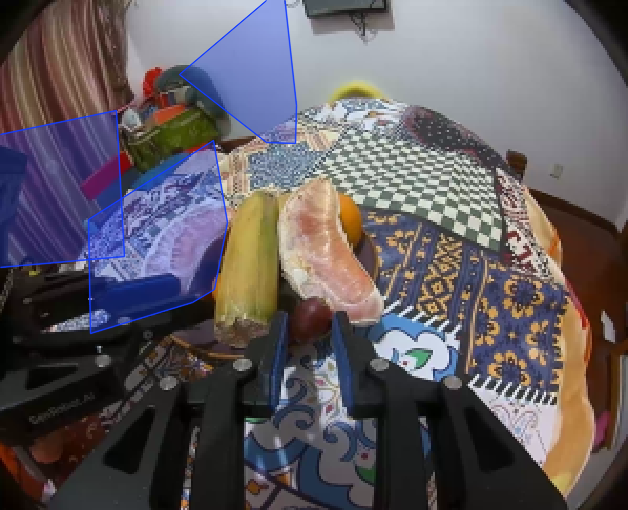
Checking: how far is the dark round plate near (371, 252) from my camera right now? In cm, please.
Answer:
18.5
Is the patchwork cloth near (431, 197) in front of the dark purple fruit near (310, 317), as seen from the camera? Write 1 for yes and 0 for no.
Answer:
0
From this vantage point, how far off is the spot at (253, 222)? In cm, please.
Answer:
15.5
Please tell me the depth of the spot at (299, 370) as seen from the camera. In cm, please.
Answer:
13.8
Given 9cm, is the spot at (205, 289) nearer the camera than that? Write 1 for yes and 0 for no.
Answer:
0
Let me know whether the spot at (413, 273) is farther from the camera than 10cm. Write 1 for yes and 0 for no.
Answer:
1
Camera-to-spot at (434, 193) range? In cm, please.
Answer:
24.2
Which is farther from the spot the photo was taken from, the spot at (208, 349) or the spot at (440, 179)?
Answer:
spot at (440, 179)
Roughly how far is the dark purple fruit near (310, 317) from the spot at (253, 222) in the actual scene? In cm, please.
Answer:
7.4
